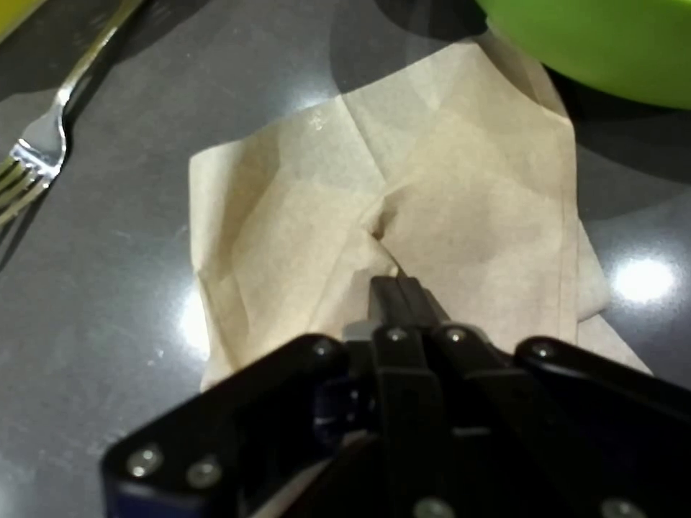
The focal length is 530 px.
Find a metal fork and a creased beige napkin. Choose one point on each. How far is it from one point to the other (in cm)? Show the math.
Metal fork: at (13, 185), depth ≈ 22.7 cm
Creased beige napkin: at (409, 178), depth ≈ 19.8 cm
Offset across the image ≈ 16.4 cm
Depth offset = 22.7 - 19.8 = 2.9 cm
Distance = sqrt(offset across the image^2 + depth offset^2) = sqrt(16.4^2 + 2.9^2) = 16.7 cm
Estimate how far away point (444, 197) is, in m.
0.195
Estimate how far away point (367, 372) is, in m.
0.121
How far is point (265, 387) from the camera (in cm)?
10.5
